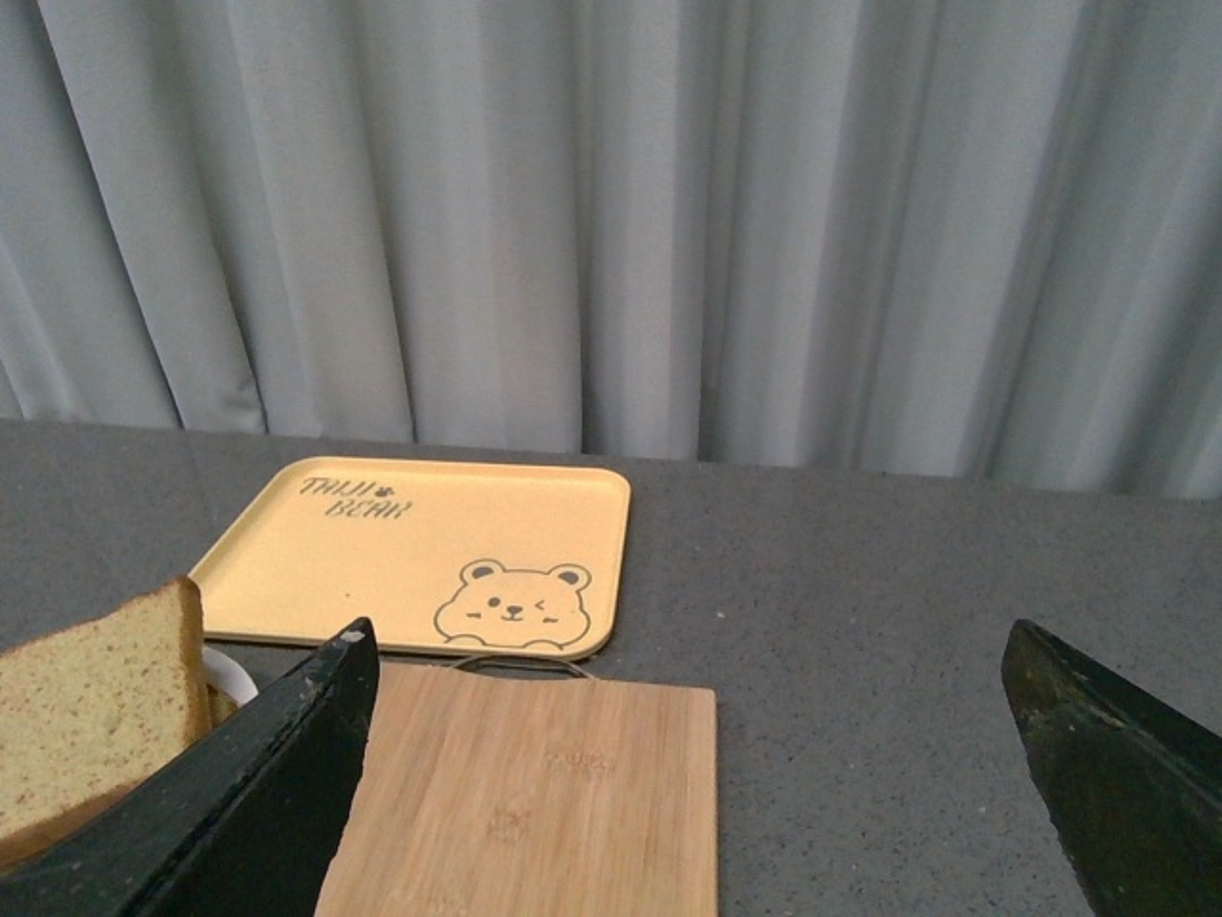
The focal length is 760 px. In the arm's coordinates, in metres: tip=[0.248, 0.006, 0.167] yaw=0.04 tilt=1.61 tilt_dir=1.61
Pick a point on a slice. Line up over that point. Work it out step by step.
Slice: at (104, 698)
Spot straight below the gripper: below the image
Error right in the image ≈ -0.260 m
Error up in the image ≈ 0.192 m
Image right, in the arm's axes = (cos(yaw), sin(yaw)) = (cos(0.04), sin(0.04)) = (0.999, 0.040)
Image up, in the arm's axes = (-sin(yaw), cos(yaw)) = (-0.040, 0.999)
Move = error right × image right + error up × image up = -0.260 × (0.999, 0.040) + 0.192 × (-0.040, 0.999) = (-0.267, 0.181) m
New position = tip + move = (0.248, 0.006) + (-0.267, 0.181) = (-0.019, 0.187) m
Distance to move = √((-0.267)² + 0.181²) = 0.323 m
Lined up before the move (within 0.02 m)? 0.323 ≥ 0.02, so no
